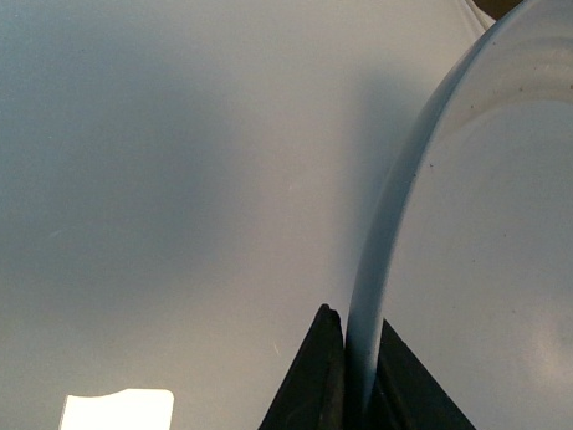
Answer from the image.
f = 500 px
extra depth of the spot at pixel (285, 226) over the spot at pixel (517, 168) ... 26.9 cm
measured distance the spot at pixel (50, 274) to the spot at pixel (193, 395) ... 12.4 cm
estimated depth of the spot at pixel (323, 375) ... 7.7 cm
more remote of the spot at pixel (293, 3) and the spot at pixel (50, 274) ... The spot at pixel (293, 3)
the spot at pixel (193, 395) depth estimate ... 33.9 cm
